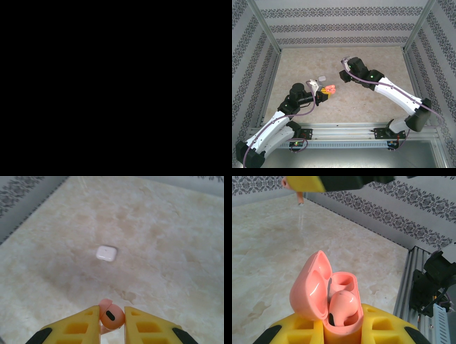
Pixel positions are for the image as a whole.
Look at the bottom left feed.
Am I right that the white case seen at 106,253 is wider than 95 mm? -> No
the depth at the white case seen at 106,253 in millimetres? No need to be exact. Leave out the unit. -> 400
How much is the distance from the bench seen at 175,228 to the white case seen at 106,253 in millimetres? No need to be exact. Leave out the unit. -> 224
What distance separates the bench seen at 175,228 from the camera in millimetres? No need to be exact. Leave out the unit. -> 418
